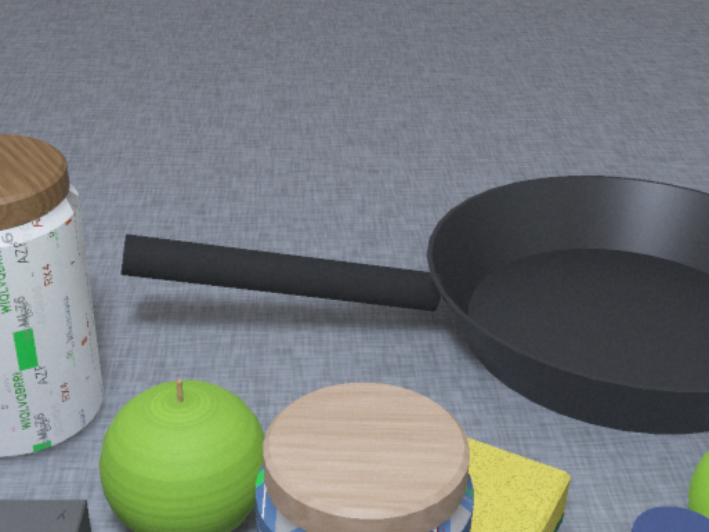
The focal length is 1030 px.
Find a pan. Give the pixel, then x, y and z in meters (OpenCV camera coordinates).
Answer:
(582, 296), at (0.141, 0.019, 0.636)

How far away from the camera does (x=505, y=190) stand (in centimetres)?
67.2

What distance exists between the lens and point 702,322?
614 mm

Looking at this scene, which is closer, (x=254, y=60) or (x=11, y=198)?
(x=11, y=198)

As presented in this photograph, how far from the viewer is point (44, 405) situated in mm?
488

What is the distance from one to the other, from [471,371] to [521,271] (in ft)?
0.367

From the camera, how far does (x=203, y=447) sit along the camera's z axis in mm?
421

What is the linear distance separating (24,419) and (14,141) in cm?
13.0

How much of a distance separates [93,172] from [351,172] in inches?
7.64

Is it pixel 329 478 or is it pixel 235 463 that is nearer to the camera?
pixel 329 478

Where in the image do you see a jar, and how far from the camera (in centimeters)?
(364, 505), 31.2 centimeters

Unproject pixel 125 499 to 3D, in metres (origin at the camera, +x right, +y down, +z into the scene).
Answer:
(-0.094, 0.096, 0.423)

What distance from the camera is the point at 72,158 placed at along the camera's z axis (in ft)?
2.625

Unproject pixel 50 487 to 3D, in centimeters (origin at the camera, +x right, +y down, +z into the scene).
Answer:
(-14.2, 10.3, 48.4)

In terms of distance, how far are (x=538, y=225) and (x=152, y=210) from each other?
267mm

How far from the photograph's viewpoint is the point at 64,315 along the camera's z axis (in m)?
0.478

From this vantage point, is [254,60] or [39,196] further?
[254,60]

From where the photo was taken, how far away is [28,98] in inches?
35.56

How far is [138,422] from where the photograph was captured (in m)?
0.428
